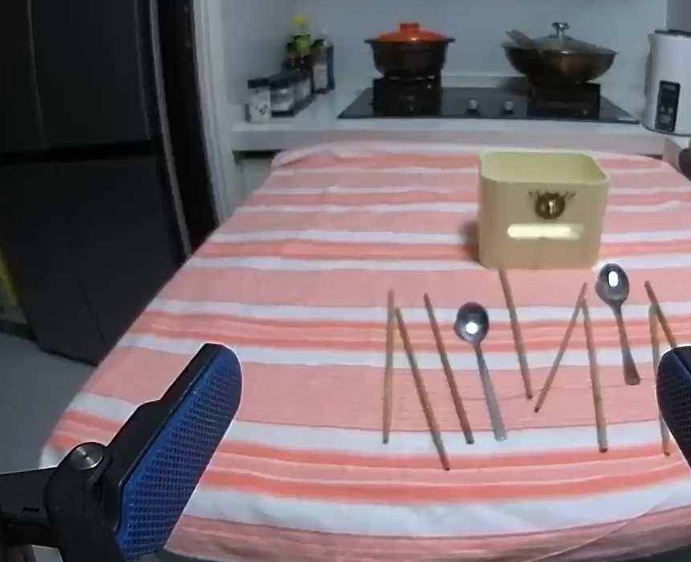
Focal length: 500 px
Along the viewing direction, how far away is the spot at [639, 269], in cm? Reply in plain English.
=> Looking through the camera, the spot at [639, 269] is about 58.0cm away.
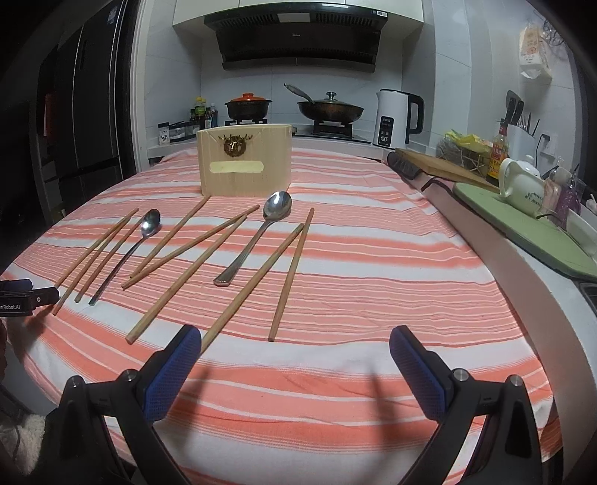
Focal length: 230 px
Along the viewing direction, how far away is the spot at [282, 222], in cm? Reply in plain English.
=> Looking through the camera, the spot at [282, 222] is about 31.2cm away.
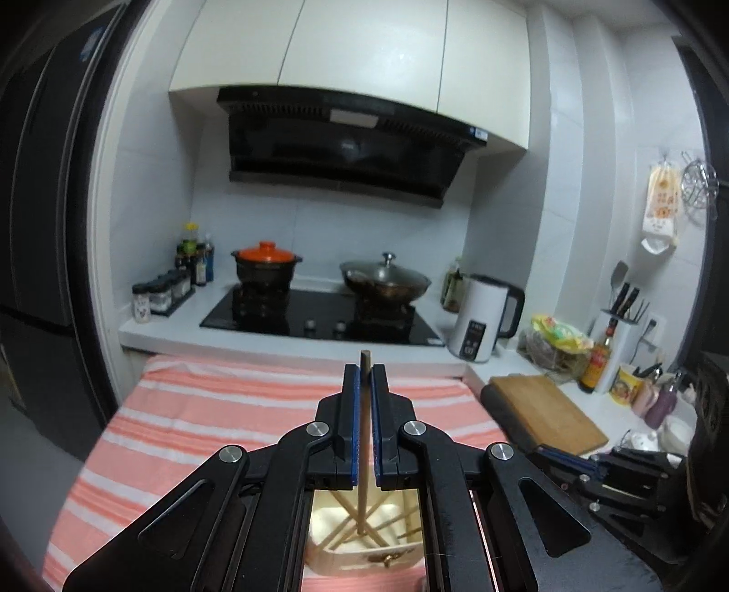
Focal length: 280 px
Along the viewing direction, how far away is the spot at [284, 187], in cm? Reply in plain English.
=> Looking through the camera, the spot at [284, 187] is about 108.1cm away.
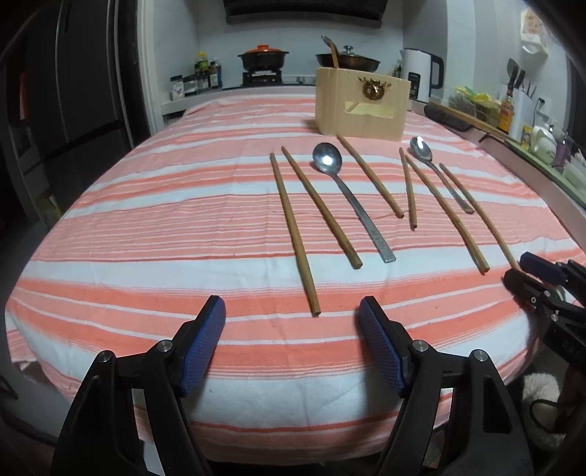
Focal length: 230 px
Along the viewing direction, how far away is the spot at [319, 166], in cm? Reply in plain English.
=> Looking through the camera, the spot at [319, 166] is about 24.9cm away.
